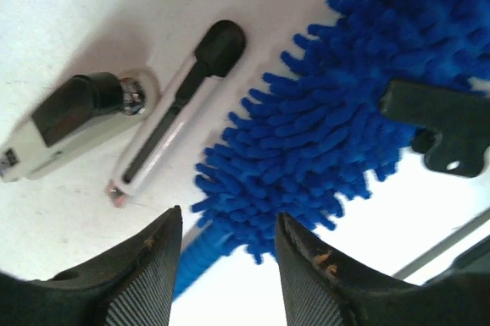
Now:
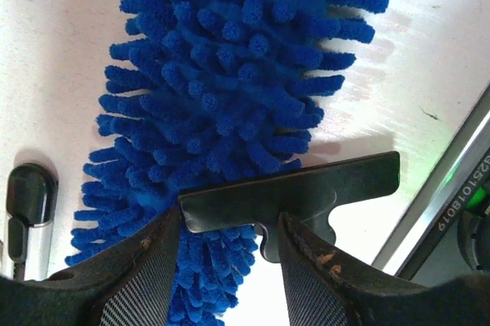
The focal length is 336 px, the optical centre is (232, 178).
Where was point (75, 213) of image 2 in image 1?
[264, 73]
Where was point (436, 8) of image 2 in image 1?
out of view
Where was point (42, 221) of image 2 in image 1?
[220, 75]
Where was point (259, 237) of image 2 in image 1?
[404, 151]
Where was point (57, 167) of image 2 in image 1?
[251, 34]
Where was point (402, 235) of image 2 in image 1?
out of view
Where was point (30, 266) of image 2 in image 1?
[184, 113]
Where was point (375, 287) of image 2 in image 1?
on the gripper
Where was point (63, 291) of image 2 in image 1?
on the gripper
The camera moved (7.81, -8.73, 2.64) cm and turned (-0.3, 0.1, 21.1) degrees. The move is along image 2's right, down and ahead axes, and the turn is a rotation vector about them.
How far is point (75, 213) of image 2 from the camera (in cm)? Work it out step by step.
Same point in image 1: (264, 73)
Lens distortion: small
Corrected for the turn = (264, 73) rotated by (0.3, -0.1, -21.1) degrees = (223, 67)
Disparity in x = 223 - 75 = 148 px
Pixels from centre = 223 - 232 = -9 px
Depth = (focal length · move right - pixels from centre · move ahead) / disparity = (336 · 7.81 - (-9) · 2.64) / 148 = (2624.16 - (-23.76)) / 148 = 2647.92 / 148 = 17.9 cm
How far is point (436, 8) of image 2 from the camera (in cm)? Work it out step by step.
Same point in image 1: out of view, so can't triangulate
Depth ≈ 13.6 cm
